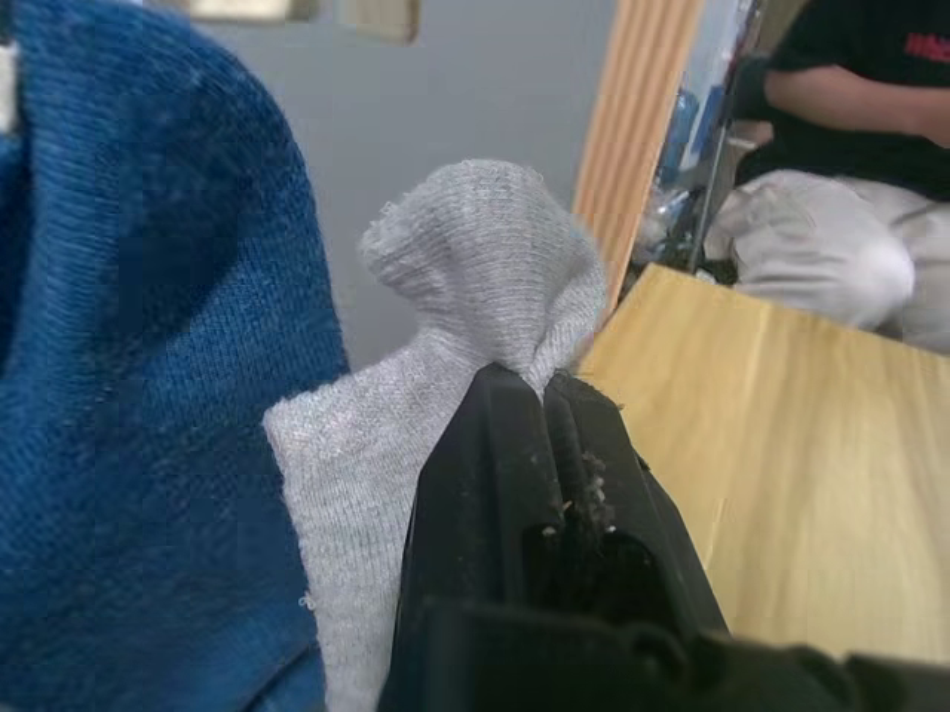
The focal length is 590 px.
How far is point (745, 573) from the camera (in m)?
0.256
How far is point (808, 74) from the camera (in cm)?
89.3
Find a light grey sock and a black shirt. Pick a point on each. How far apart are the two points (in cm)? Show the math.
Light grey sock: at (496, 267), depth ≈ 9.4 cm
Black shirt: at (885, 40), depth ≈ 84.6 cm
Offset across the image ≈ 74.6 cm
Depth offset = 84.6 - 9.4 = 75.2 cm
Distance = √(offset across the image² + depth offset²) = √(74.6² + 75.2²) = 105.9 cm
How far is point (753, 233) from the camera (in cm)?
95.6
